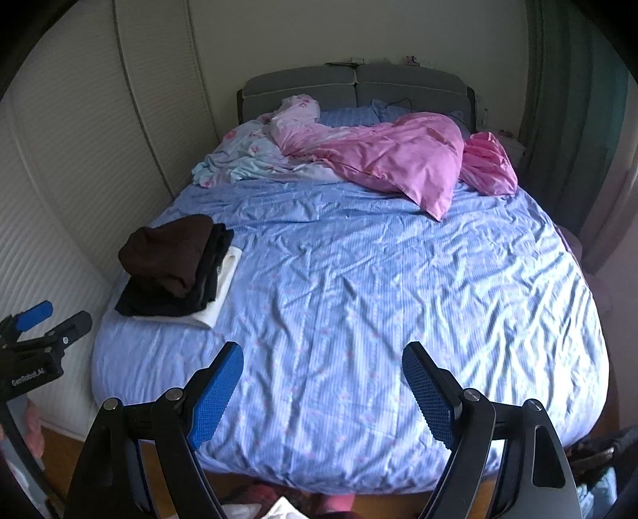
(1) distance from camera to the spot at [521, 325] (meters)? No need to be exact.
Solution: 0.43 m
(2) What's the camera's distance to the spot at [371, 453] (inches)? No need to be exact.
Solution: 14 in
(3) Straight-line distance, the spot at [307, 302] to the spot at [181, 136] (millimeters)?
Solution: 1909 mm
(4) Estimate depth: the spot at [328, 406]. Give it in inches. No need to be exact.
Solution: 16 in
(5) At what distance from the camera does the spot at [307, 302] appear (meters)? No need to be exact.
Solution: 0.54 m
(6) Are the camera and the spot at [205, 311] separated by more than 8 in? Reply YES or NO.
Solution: YES
